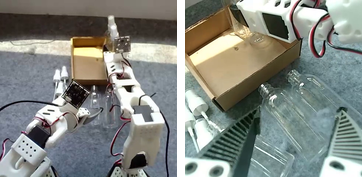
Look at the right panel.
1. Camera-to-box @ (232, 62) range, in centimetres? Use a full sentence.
The estimated depth of the box @ (232, 62) from the camera is 28 cm.
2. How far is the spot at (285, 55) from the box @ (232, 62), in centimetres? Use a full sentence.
The distance from the spot at (285, 55) to the box @ (232, 62) is 10 cm.
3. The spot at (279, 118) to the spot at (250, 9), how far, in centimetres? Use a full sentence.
distance from the spot at (279, 118) to the spot at (250, 9) is roughly 14 cm
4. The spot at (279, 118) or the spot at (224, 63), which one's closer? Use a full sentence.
In this photo, of the spot at (224, 63) and the spot at (279, 118), the one closer to the camera is the spot at (279, 118).
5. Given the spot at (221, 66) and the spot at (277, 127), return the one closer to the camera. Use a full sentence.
In this photo, of the spot at (221, 66) and the spot at (277, 127), the one closer to the camera is the spot at (277, 127).
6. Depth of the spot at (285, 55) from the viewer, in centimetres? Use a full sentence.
The spot at (285, 55) is at a depth of 24 cm.
